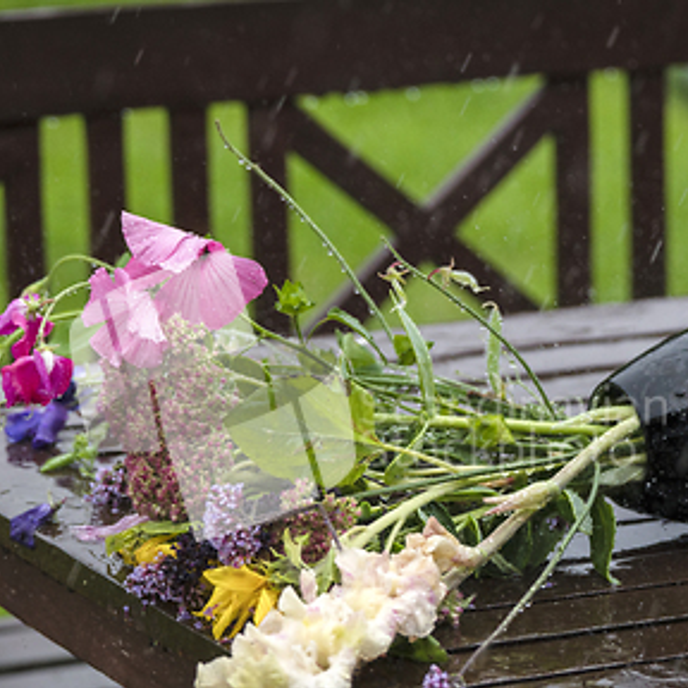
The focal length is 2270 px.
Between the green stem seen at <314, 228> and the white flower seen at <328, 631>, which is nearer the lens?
the white flower
